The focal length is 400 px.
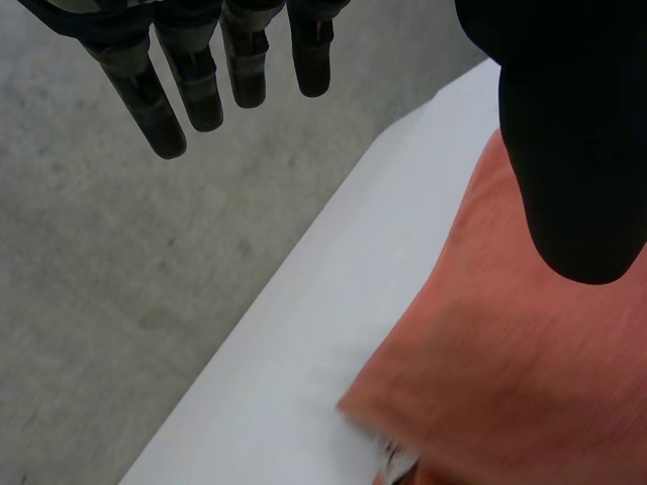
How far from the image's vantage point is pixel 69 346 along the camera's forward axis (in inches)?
20.99

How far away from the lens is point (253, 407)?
0.397 metres

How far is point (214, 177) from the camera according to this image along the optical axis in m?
0.687

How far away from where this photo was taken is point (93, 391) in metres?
0.539

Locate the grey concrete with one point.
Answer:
(121, 253)

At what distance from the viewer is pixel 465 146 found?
472mm

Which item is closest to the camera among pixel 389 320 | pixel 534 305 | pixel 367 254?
pixel 534 305

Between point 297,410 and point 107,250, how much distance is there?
1.333ft

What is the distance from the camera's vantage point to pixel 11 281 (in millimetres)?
512

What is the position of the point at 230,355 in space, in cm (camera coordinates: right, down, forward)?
(-13.4, 15.7, 57.0)

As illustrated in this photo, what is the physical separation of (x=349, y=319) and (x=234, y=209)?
1.278ft

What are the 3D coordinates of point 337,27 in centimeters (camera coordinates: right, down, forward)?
(2.9, -50.2, 90.6)

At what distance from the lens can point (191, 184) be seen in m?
0.663

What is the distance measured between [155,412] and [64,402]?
0.117 metres

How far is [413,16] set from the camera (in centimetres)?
106.9

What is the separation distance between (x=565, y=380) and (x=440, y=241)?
0.191 m

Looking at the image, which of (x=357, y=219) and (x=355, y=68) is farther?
(x=355, y=68)

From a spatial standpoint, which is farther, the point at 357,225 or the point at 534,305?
the point at 357,225
